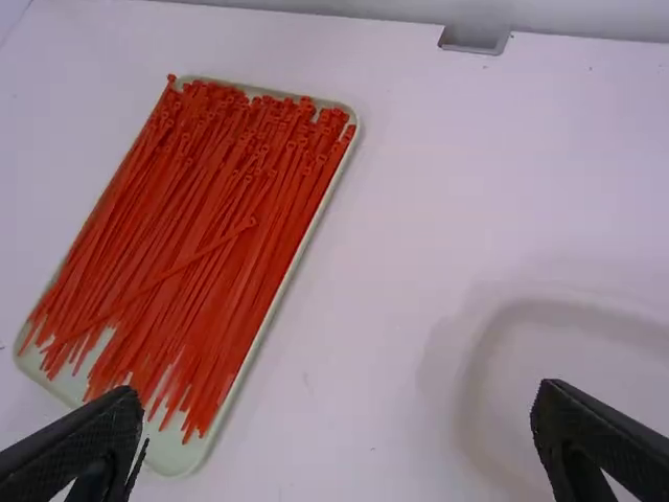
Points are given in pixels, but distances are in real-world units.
Tell me the distance between the spot at (x=44, y=359) and the spot at (x=297, y=141). -> Approximately 34.3 centimeters.
Estimate the distance from the camera to the spot at (x=647, y=177). -> Roughly 31.6 centimeters.
Distance between the spot at (x=647, y=177) and the spot at (x=230, y=166) please -> Around 36.8 centimeters, point to point.
Depth-wise, which is further back, the spot at (x=346, y=409) or the spot at (x=44, y=359)? -> the spot at (x=44, y=359)
Which one is more in the foreground, the spot at (x=230, y=166) or the spot at (x=427, y=290)? -> That's the spot at (x=427, y=290).
